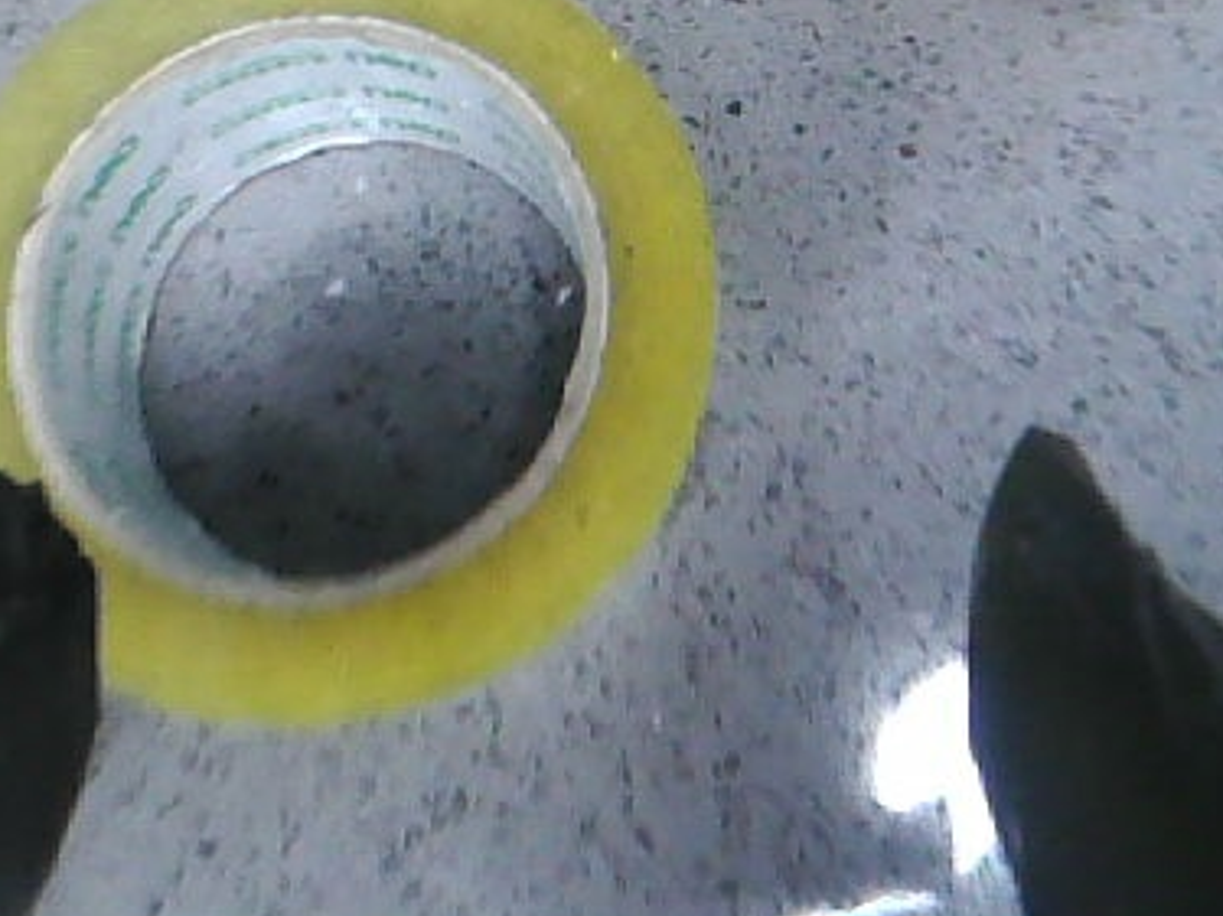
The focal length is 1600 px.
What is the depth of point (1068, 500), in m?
0.10
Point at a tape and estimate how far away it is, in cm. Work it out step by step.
Location: (272, 47)
Edges: (66, 27), (583, 606)
Size in the image = √((583 − 66)² + (606 − 27)²) = 776 px
True size ≈ 11.0 cm
Depth = focal length × true size / size in the image = 1600 × 11.0 / 776 = 22.7 cm
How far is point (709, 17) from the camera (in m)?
0.28
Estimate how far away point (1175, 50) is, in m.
0.27
